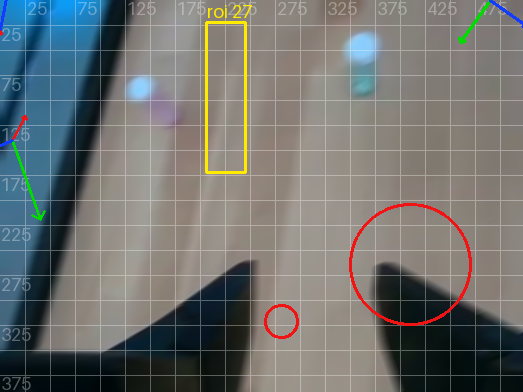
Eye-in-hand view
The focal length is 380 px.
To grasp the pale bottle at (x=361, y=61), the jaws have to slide right.
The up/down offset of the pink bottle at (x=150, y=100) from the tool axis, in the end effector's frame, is 3.5cm up.
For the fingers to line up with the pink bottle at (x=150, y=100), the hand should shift 13.9cm to the left.
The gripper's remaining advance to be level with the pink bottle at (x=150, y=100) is 29.0cm.
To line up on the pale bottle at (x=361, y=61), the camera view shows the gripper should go up.
